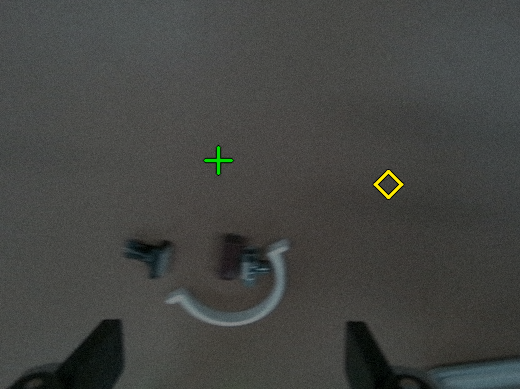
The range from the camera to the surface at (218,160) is 19.8 inches.
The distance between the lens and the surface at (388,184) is 19.8 inches.
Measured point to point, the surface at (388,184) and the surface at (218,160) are 9.0 inches apart.
